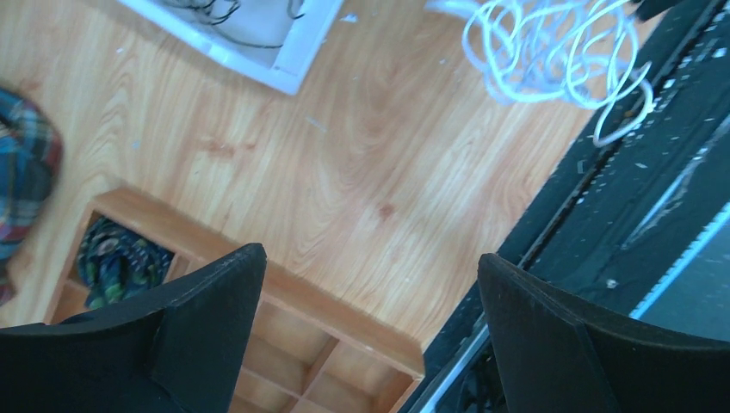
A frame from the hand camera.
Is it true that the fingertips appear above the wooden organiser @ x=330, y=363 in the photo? yes
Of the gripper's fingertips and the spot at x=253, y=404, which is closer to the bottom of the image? the spot at x=253, y=404
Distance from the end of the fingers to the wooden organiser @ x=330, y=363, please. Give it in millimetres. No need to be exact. 303
